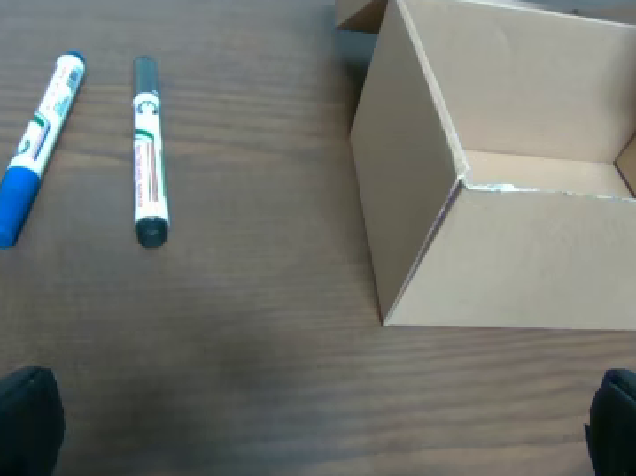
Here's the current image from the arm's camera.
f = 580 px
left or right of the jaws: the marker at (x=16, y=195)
Left
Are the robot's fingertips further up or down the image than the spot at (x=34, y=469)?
Up
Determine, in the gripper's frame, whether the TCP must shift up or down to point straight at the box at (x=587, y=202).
Down
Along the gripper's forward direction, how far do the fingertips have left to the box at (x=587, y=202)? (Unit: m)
0.121 meters
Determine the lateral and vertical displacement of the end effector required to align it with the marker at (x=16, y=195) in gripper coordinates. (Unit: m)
Left by 0.139 meters and down by 0.042 meters
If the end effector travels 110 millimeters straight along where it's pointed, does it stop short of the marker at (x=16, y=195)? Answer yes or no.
Yes
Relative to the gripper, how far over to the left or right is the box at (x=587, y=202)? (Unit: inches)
Right by 3.9 inches
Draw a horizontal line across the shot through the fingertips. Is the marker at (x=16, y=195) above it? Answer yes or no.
Yes
